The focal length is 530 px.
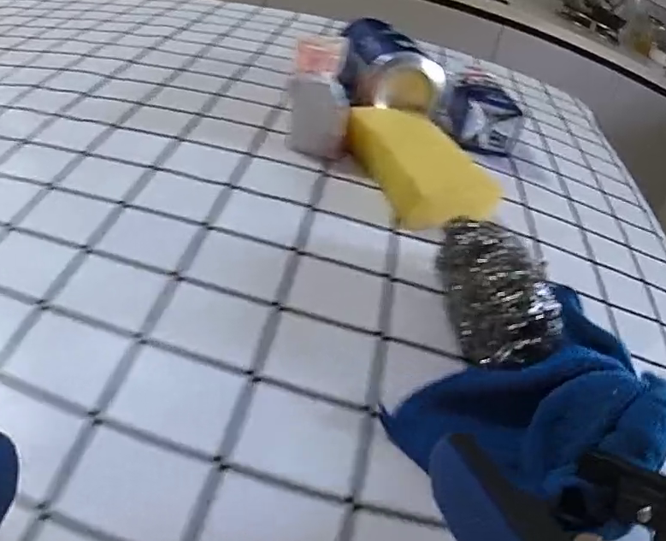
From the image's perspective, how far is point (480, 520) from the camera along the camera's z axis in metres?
0.088

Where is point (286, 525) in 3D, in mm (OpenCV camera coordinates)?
(-11, 78, 147)

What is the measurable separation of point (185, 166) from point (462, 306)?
16.9 cm

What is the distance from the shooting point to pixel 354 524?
0.152 m

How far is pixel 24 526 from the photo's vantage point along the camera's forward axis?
0.397ft

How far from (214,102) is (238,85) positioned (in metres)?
0.041

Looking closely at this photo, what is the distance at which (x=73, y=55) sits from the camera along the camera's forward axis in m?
0.386

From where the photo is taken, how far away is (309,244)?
0.251m

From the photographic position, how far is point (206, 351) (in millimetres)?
190

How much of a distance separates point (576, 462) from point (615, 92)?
1.783 meters

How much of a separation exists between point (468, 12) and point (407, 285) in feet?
5.105

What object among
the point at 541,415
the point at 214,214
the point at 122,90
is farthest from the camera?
the point at 122,90

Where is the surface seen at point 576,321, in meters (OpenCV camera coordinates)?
(0.109, 0.021, 0.214)

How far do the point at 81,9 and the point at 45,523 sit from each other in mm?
577

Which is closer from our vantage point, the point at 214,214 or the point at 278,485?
the point at 278,485

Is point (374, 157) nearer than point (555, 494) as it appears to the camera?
No

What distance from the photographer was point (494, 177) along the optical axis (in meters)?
0.355

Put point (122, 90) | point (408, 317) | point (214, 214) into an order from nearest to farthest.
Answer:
point (408, 317) < point (214, 214) < point (122, 90)

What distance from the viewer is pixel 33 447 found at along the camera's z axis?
0.463 ft

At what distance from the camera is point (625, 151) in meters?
1.670

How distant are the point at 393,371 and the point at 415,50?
23.6cm

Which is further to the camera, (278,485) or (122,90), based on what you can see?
(122,90)

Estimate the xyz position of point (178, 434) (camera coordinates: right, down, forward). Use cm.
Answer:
(-5.0, 5.4, 16.1)
